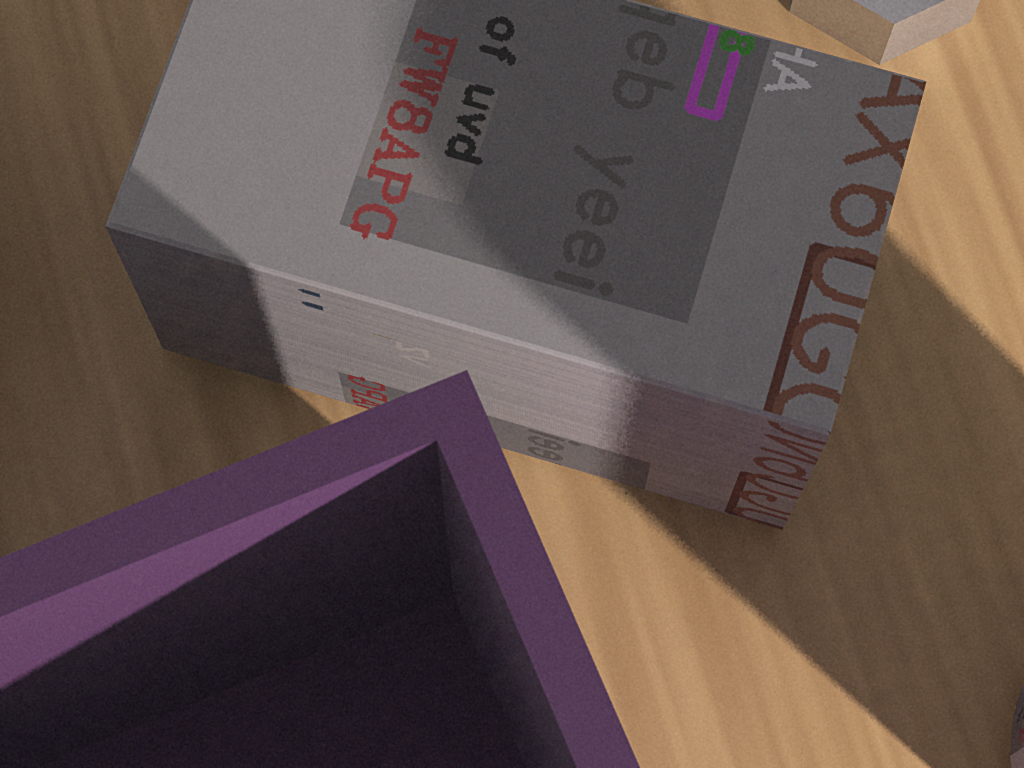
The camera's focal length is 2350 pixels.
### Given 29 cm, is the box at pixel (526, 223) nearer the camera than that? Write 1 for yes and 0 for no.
0

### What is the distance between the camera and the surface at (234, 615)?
Looks like 40.0 cm.

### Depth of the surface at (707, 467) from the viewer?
That's 44.0 cm.

